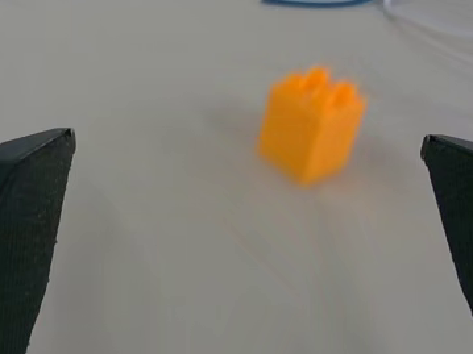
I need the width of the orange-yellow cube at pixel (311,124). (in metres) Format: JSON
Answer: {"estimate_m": 0.043}
